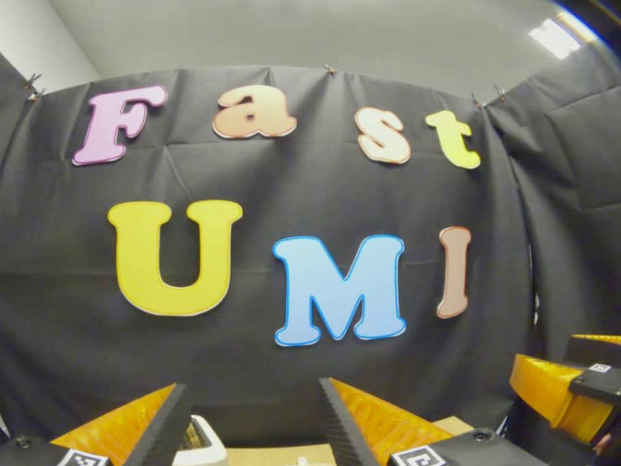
How far is the point at column 101, row 64 from me, looking through this camera? [inches] Tell me briefly.
Answer: Around 48.6 inches.
how far away is the point at column 48, row 414 from the camera in this shot
[inches] Tell me briefly.
Answer: Depth: 14.4 inches.
In this image, which is closer: the point at column 335, row 315 or the point at column 442, row 212? Tell me briefly.
Answer: Going with the point at column 335, row 315.
How far is the point at column 184, row 170 from me, looking through this camera? [inches] Tell me briefly.
Answer: Approximately 23.6 inches.
How much extra depth does the point at column 139, row 65 have over the point at column 17, row 333? [inches] Tell me briefly.
Answer: 37.9 inches more distance.
